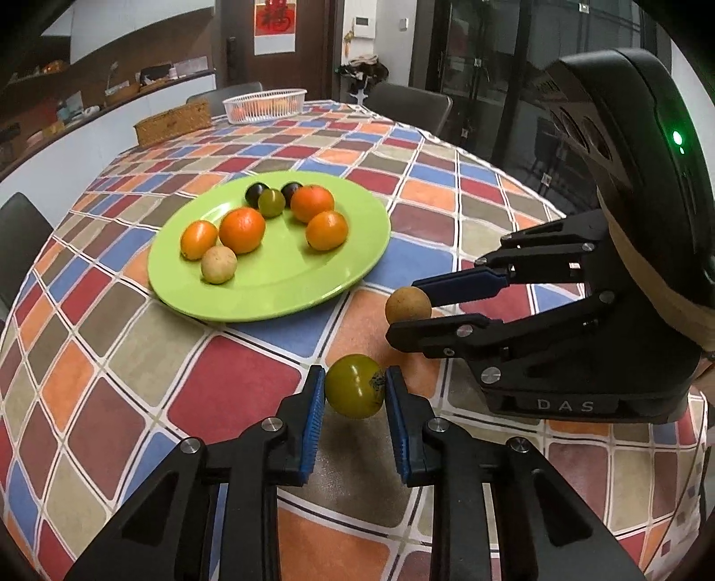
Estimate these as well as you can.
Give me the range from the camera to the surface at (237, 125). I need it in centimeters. Around 60.3 cm
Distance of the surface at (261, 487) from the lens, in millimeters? Around 53 mm
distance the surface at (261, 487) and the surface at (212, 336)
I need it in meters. Around 0.137 m
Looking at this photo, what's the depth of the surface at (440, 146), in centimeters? Around 49.0 cm
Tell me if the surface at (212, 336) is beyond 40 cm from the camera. No
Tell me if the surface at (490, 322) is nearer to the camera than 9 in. Yes
